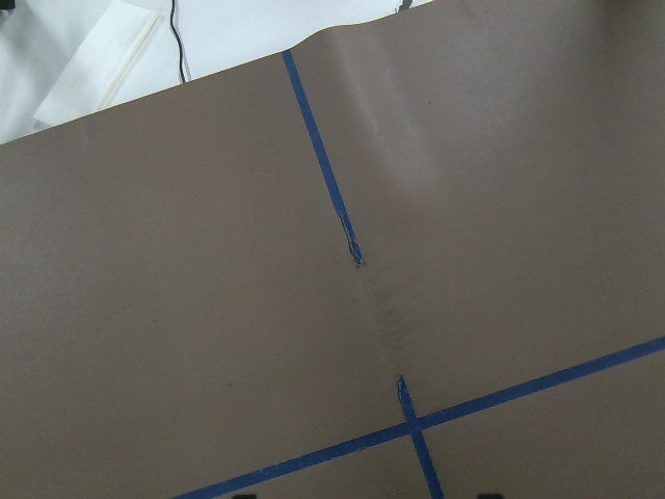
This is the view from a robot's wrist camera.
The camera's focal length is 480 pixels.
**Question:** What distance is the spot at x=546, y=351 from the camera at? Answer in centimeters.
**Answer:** 41.3 cm

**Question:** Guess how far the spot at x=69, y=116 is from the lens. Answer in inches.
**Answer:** 25.2 in

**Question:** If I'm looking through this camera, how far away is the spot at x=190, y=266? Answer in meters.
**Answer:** 0.470 m

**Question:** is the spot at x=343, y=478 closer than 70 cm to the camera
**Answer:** Yes

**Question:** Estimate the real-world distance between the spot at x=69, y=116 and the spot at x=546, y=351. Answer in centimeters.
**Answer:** 63.6 cm

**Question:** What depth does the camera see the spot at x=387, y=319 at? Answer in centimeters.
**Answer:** 43.5 cm

